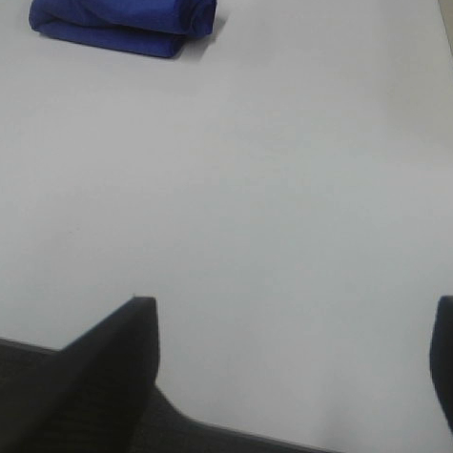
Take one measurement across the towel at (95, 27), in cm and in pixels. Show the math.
Actual size: about 18.8 cm
Opposite edges: (30, 27), (212, 27)
Size in the image = 212 - 30 = 182 px
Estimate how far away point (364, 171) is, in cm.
40.4
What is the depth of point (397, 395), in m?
0.311
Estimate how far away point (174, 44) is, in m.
0.469
